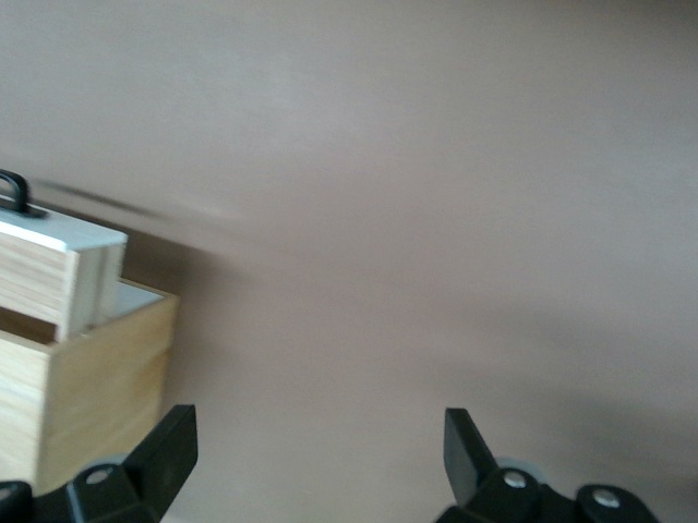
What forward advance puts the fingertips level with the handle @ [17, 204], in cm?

24.9 centimetres.

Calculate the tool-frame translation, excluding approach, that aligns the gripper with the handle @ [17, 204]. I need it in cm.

30.4 centimetres left, then 8.8 centimetres up.

